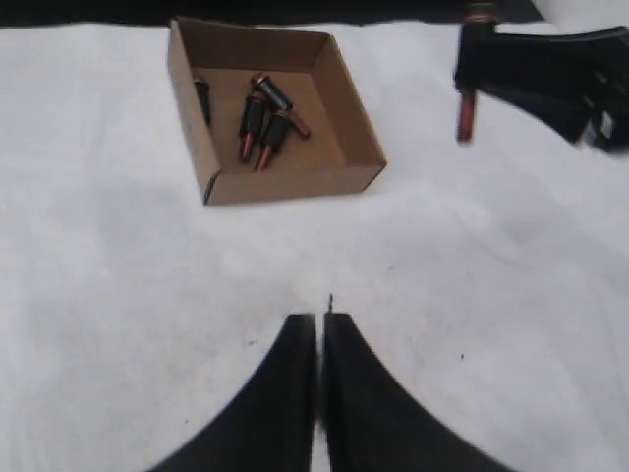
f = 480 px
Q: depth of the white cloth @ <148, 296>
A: about 32.5 cm
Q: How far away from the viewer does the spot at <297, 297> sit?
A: about 36.2 cm
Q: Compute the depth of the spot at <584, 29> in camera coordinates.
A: about 62.1 cm
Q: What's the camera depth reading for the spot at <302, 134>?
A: about 43.4 cm
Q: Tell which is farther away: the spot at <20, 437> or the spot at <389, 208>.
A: the spot at <389, 208>
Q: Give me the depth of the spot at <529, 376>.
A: about 40.6 cm
